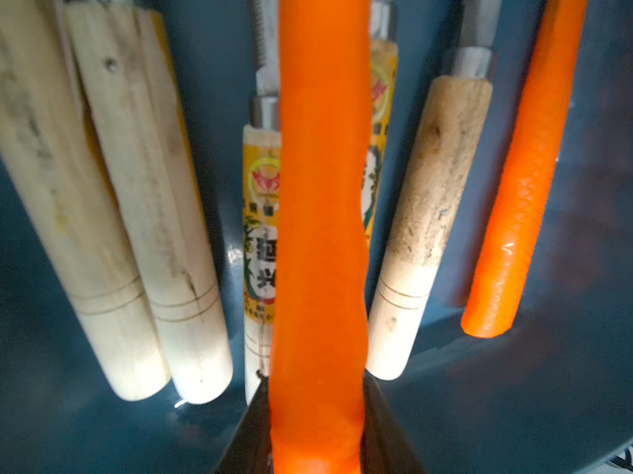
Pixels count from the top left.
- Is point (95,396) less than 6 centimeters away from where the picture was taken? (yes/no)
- No
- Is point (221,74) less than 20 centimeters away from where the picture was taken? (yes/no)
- Yes
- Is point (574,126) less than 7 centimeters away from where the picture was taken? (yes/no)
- No
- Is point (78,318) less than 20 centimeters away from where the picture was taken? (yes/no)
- Yes
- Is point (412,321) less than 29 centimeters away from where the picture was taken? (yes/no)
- Yes
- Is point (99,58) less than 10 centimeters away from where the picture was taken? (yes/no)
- Yes
